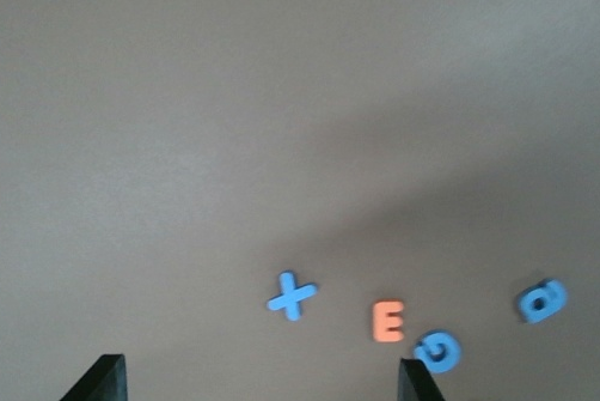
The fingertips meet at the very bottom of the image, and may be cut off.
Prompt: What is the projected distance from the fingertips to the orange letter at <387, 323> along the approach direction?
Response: 18.9 cm

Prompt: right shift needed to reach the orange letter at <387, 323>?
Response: yes

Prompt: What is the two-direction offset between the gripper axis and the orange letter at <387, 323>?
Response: 8.4 cm to the right / 4.5 cm down

